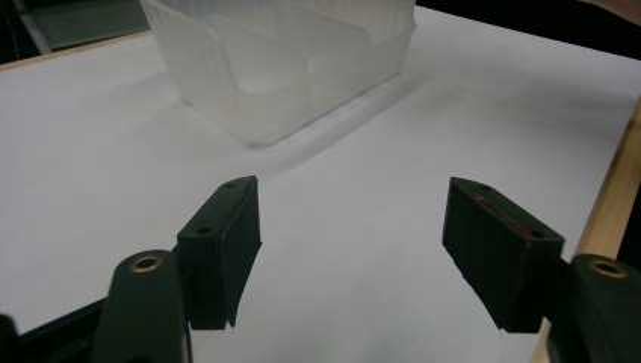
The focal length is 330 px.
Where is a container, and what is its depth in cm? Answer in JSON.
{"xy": [272, 59], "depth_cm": 26.9}
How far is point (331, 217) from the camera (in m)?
0.21
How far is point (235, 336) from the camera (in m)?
0.16
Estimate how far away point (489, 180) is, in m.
0.24
